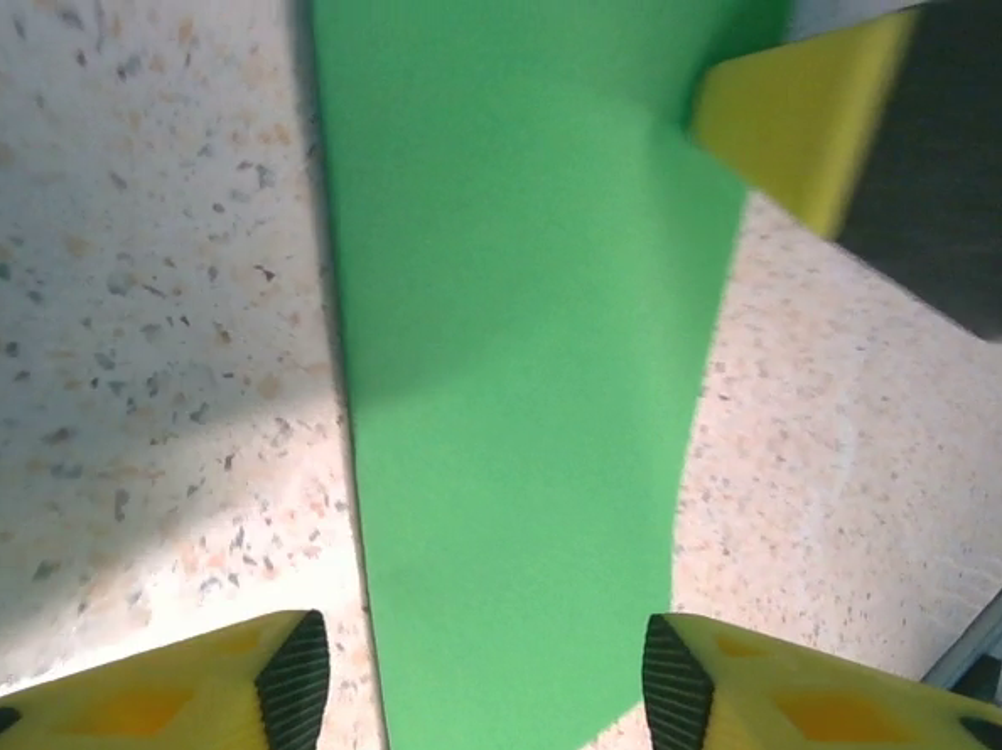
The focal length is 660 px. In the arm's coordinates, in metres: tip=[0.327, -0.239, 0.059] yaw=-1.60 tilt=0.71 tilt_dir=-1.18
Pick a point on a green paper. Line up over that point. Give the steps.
Green paper: at (533, 228)
Spot straight below the gripper: (344, 543)
Offset right in the image ≈ 0.044 m
Offset up in the image ≈ 0.060 m
Image right, in the arm's axes = (cos(yaw), sin(yaw)) = (cos(-1.60), sin(-1.60)) = (-0.029, -1.000)
Image up, in the arm's axes = (-sin(yaw), cos(yaw)) = (1.000, -0.029)
Move = offset right × image right + offset up × image up = 0.044 × (-0.029, -1.000) + 0.060 × (1.000, -0.029) = (0.059, -0.046) m
Goal = tip + move = (0.327, -0.239) + (0.059, -0.046) = (0.386, -0.285) m
Distance to move = √(0.059² + (-0.046)²) = 0.075 m
Already lined up (within 0.02 m)? 0.075 ≥ 0.02, so no
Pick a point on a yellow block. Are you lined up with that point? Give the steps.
Yellow block: at (788, 113)
Spot straight below the gripper: (344, 543)
Offset right in the image ≈ 0.067 m
Offset up in the image ≈ 0.079 m
Image right, in the arm's axes = (cos(yaw), sin(yaw)) = (cos(-1.60), sin(-1.60)) = (-0.029, -1.000)
Image up, in the arm's axes = (-sin(yaw), cos(yaw)) = (1.000, -0.029)
Move = offset right × image right + offset up × image up = 0.067 × (-0.029, -1.000) + 0.079 × (1.000, -0.029) = (0.077, -0.069) m
Goal = tip + move = (0.327, -0.239) + (0.077, -0.069) = (0.404, -0.308) m
Distance to move = √(0.077² + (-0.069)²) = 0.103 m
Lined up (within 0.02 m)? 0.103 ≥ 0.02, so no
